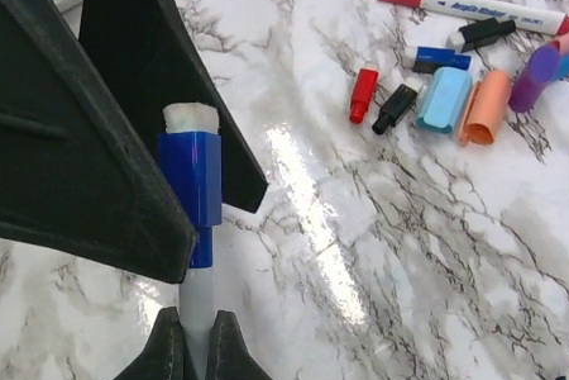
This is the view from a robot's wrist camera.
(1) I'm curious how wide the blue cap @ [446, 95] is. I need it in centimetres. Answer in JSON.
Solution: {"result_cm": 2.3}
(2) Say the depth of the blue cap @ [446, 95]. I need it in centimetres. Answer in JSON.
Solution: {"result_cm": 29.7}
